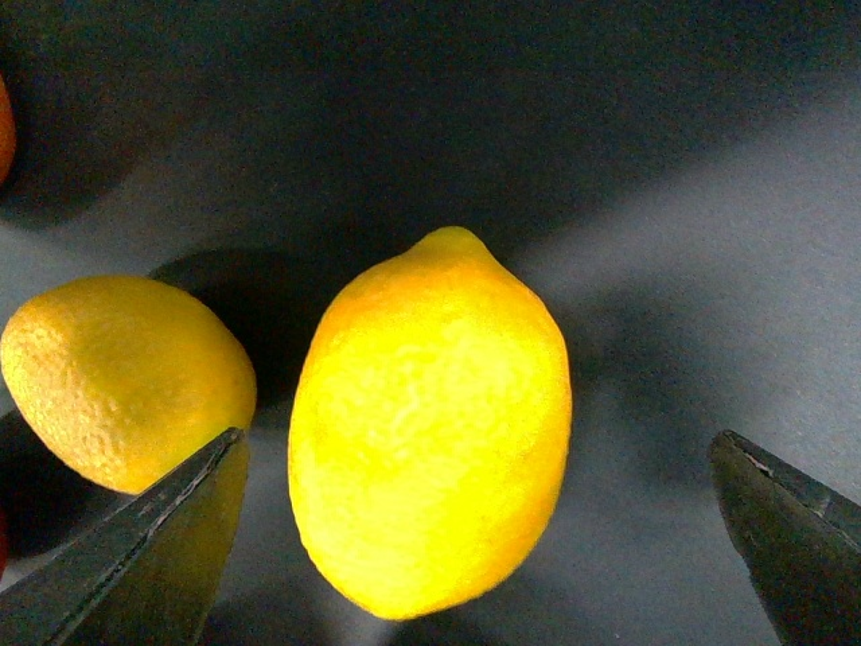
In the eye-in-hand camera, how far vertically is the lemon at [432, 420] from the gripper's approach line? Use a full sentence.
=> The end-effector-frame vertical offset from the gripper line to the lemon at [432, 420] comes out to 0.7 centimeters up.
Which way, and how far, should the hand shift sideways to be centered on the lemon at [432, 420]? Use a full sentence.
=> The off-center distance of the lemon at [432, 420] from the gripper centerline is 0.7 centimeters to the left.
